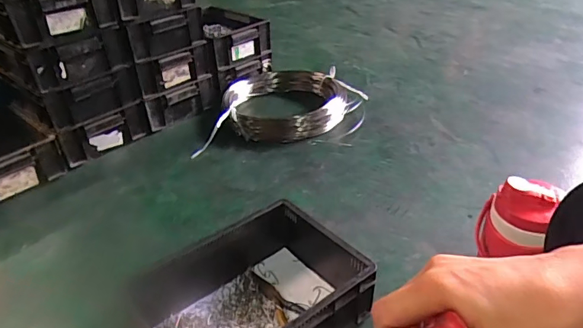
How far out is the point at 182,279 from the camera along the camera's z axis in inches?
34.85

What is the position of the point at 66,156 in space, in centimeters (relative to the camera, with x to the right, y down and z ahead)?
(-59.4, -2.0, 118.3)

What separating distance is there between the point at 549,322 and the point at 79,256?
919 mm

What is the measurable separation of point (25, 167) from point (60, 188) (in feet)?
0.336

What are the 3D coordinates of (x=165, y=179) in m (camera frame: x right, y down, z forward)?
(-0.328, 0.041, 1.164)

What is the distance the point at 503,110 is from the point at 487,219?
717 mm

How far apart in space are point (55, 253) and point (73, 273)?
3.56 inches

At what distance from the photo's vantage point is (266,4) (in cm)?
268.0

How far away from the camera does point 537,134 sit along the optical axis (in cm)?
125.2

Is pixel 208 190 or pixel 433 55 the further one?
pixel 433 55

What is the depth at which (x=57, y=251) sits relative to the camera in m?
0.958

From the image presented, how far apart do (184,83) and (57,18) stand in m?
0.398

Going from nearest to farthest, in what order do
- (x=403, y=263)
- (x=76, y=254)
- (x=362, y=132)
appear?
(x=403, y=263) < (x=76, y=254) < (x=362, y=132)

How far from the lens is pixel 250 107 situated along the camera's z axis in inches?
57.05

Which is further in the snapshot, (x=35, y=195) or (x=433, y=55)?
(x=433, y=55)

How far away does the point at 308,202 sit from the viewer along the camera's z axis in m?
1.042

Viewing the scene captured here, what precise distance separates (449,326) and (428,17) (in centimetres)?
218.3

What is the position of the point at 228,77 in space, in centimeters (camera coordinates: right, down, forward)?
(-20.7, -28.6, 148.8)

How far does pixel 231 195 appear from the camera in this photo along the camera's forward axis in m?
1.085

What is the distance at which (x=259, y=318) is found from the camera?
76.5cm

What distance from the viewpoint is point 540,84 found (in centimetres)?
147.5

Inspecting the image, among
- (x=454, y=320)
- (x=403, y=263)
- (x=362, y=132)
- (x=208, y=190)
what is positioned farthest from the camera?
(x=362, y=132)
